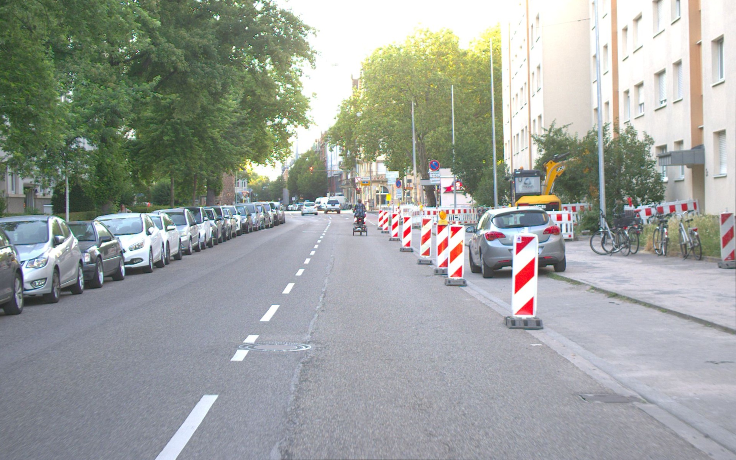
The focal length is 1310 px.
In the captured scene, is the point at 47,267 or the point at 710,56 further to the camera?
the point at 710,56

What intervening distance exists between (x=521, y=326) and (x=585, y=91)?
180 ft

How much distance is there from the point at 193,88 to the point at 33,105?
93.8 ft

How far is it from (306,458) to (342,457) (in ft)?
0.75

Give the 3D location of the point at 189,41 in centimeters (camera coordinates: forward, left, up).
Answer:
(5356, 717, 743)

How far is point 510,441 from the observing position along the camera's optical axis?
8695 millimetres

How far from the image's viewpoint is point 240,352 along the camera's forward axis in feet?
44.2

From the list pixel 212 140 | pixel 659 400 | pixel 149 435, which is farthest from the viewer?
pixel 212 140

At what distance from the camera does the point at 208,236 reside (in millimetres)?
44289

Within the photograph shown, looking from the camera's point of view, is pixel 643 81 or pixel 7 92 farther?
pixel 643 81

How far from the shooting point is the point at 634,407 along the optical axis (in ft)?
33.9

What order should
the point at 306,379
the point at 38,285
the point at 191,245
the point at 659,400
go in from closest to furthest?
1. the point at 659,400
2. the point at 306,379
3. the point at 38,285
4. the point at 191,245

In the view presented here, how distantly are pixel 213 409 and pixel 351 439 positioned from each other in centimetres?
157

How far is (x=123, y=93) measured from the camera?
154ft

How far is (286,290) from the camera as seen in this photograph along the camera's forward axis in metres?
23.9

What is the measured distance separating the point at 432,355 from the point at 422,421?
422 cm

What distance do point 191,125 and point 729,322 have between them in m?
58.3

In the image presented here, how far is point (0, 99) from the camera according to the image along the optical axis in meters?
30.7

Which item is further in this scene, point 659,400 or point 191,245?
point 191,245

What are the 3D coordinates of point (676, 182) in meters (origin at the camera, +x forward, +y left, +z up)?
(48.48, -11.47, 1.58)

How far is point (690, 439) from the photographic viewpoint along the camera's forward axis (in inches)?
350

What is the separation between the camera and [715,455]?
27.0 ft

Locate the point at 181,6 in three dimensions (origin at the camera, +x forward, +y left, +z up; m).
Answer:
(53.94, 7.54, 8.92)
